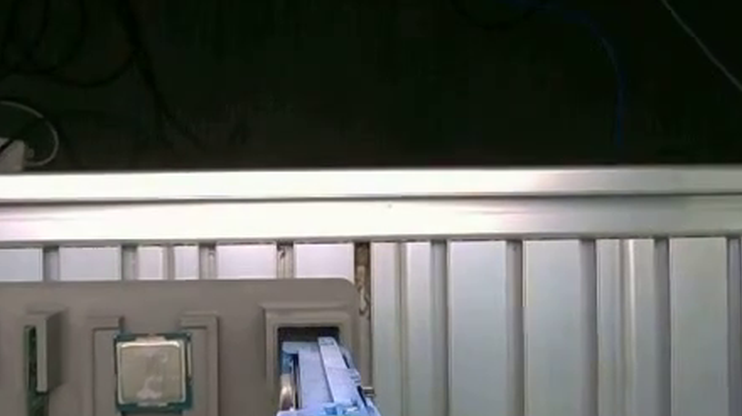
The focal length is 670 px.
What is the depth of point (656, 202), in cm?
35.3
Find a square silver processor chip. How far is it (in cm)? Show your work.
Position in the image: (152, 361)
Opposite edges: (117, 372), (189, 372)
Size in the image = 189 - 117 = 72 px
Actual size ~ 3.5 cm
Distance from the camera = focal length * actual size / size in the image = 670 * 3.5 / 72 = 32.6 cm
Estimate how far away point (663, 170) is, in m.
0.35
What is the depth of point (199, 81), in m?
1.19
